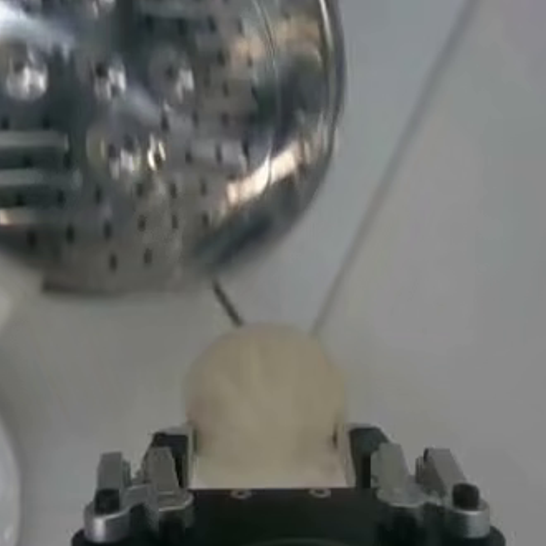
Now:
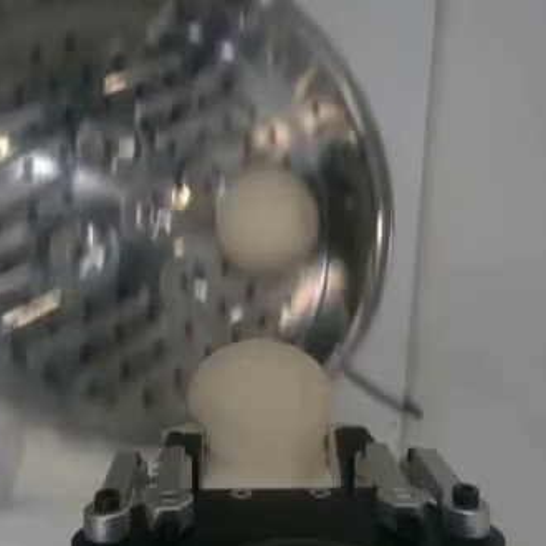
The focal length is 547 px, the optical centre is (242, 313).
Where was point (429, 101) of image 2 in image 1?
[406, 128]
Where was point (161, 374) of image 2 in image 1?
[51, 226]
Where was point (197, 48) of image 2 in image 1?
out of view
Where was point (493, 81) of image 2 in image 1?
[468, 138]
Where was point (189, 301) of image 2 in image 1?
[108, 171]
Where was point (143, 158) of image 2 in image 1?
[117, 15]
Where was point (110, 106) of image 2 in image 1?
out of view
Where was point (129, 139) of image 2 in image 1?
out of view
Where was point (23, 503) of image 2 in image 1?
out of view
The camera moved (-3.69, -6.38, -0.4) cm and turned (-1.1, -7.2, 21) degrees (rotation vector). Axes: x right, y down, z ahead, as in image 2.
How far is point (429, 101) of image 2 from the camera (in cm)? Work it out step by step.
In image 1: (406, 128)
Lens distortion: small
Corrected for the turn = (406, 128) rotated by (1.1, 7.2, -21) degrees = (400, 47)
Parallax in y = 47 - 101 = -54 px
Pixels from centre = 47 - 313 = -266 px
Depth = (focal length * move down - pixels from centre * move ahead) / parallax = (547 * (-6.38) - (-266) * (-0.4)) / (-54) = (-3489.86 - 106.4) / (-54) = -3596.26 / (-54) = 66.6 cm
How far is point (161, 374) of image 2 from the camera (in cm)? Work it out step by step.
In image 1: (51, 226)
Lens distortion: small
Corrected for the turn = (51, 226) rotated by (1.1, 7.2, -21) degrees = (104, 278)
Parallax in y = 278 - 374 = -96 px
Pixels from centre = 278 - 313 = -35 px
Depth = (focal length * move down - pixels from centre * move ahead) / parallax = (547 * (-6.38) - (-35) * (-0.4)) / (-96) = (-3489.86 - 14) / (-96) = -3503.86 / (-96) = 36.5 cm
